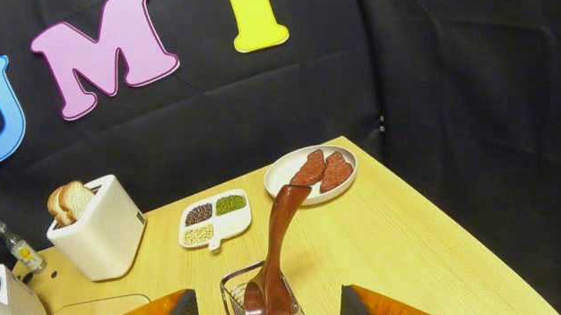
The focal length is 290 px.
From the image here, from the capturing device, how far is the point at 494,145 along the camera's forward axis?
57.0cm

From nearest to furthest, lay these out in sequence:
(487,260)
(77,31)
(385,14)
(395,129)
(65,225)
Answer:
(487,260)
(65,225)
(77,31)
(385,14)
(395,129)

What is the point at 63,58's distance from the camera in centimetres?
55.8

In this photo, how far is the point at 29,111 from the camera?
1.855 feet

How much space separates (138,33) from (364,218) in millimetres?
717

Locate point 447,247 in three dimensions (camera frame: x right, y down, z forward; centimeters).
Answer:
(24.3, 14.3, 34.2)

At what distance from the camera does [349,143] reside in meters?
0.691

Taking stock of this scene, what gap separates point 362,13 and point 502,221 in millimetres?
813

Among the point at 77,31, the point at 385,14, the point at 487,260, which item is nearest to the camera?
the point at 487,260

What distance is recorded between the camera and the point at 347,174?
537 millimetres

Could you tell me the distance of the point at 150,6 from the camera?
59.3 centimetres

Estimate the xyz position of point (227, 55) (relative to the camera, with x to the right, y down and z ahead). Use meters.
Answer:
(-0.139, -0.313, 0.714)

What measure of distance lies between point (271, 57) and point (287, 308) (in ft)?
2.297

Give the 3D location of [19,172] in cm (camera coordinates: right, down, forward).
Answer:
(-79.6, 4.1, 60.0)

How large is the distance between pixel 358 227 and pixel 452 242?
156mm

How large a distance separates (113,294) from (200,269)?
20.4 centimetres

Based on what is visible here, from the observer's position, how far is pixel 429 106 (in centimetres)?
72.5

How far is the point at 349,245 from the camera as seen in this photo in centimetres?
41.1

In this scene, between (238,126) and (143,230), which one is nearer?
(143,230)

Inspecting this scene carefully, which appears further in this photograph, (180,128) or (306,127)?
(306,127)

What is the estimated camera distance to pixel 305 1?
2.354 feet

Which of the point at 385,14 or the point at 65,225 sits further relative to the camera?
the point at 385,14

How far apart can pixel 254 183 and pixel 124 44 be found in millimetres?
536
